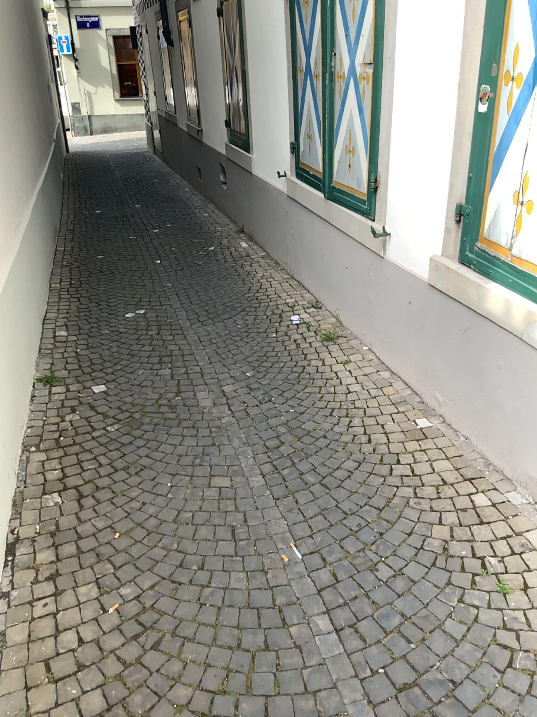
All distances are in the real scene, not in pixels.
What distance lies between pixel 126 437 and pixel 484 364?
1.77 metres

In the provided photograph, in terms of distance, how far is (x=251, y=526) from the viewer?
2457 mm

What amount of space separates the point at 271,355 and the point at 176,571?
1.91 meters

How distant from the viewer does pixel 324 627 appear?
1994 mm

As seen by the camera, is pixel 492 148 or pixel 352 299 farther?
pixel 352 299

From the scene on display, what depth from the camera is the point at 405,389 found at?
11.0 feet

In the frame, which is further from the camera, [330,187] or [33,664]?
[330,187]

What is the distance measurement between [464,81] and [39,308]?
2833 mm

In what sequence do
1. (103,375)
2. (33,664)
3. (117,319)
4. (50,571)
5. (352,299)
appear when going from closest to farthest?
1. (33,664)
2. (50,571)
3. (103,375)
4. (352,299)
5. (117,319)

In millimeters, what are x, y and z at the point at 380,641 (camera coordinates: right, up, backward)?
(367, -942, -1935)

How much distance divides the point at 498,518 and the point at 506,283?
0.95 meters

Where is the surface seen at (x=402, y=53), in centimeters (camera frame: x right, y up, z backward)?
(66, 145, -290)

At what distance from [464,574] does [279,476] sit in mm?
926

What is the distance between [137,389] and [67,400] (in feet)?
1.31

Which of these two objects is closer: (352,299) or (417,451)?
(417,451)

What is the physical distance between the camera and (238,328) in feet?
14.3

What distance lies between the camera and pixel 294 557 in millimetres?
2291

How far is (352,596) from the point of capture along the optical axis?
211cm

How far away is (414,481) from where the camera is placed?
263 cm

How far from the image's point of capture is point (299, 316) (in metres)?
4.41

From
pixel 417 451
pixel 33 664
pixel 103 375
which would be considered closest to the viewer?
pixel 33 664

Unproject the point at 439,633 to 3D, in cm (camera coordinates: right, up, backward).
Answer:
(56, -92, -194)

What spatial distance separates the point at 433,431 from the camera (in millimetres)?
2965
